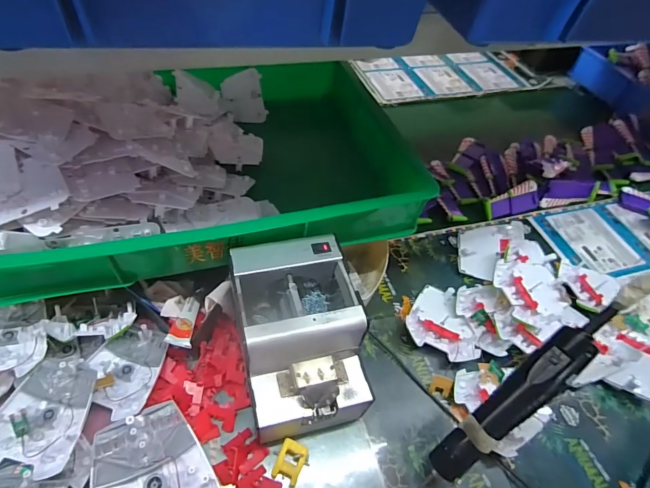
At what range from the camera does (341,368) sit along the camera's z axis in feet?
1.33

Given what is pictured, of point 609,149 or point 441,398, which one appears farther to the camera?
point 609,149

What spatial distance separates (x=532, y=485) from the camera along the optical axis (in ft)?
1.43

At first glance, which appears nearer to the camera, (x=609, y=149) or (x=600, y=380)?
(x=600, y=380)

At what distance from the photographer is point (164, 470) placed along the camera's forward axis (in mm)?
284

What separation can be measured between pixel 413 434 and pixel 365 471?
0.07m

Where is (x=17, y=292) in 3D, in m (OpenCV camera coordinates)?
(-0.370, 0.059, 0.427)

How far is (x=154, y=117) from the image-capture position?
0.46 m

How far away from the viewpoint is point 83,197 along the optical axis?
35.6 cm

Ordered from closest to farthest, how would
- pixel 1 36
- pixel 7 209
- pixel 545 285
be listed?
pixel 1 36 < pixel 7 209 < pixel 545 285

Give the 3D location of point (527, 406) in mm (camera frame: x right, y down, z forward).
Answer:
(192, 156, 369)

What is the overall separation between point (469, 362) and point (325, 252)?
0.821ft

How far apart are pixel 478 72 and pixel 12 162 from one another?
3.595 ft

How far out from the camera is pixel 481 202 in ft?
2.36

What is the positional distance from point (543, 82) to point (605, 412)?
0.89 meters

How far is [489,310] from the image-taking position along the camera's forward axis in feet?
1.79

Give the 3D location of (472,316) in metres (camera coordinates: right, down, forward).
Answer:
(0.201, 0.102, 0.534)

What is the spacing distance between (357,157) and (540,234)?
0.37 metres

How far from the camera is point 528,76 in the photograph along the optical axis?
110.1 centimetres

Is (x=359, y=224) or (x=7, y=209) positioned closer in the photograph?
(x=7, y=209)

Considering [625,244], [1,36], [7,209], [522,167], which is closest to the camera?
[1,36]

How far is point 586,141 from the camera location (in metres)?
0.88
